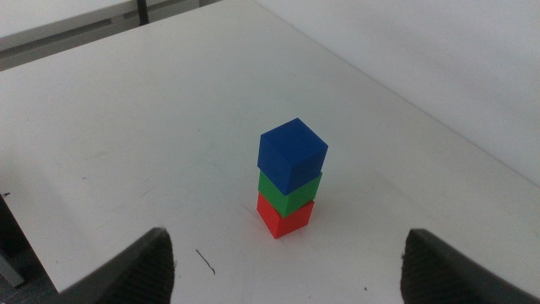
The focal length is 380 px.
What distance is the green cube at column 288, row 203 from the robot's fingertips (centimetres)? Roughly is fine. 30
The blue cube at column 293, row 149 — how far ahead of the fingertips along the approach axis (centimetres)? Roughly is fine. 26
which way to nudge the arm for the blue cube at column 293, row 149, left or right right
